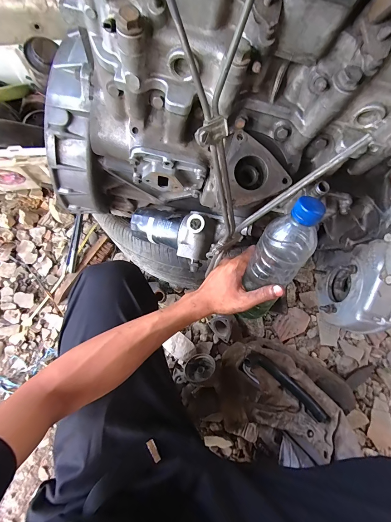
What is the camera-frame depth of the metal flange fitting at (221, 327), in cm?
70.9
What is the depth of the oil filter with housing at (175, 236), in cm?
50.3
